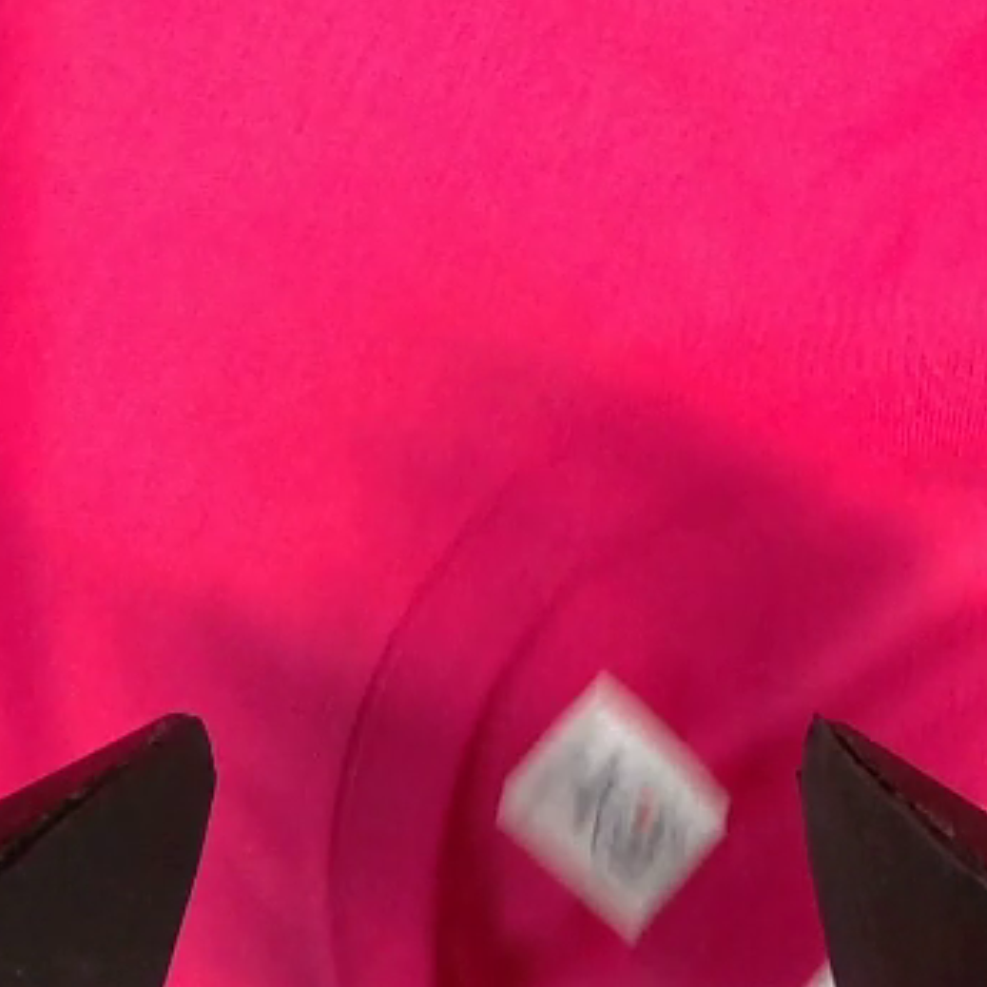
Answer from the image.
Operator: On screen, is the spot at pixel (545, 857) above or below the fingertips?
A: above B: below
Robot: B
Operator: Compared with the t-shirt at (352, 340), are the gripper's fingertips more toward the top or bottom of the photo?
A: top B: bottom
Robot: B
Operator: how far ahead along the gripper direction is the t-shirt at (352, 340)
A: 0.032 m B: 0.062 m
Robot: B
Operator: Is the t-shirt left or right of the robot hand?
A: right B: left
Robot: B
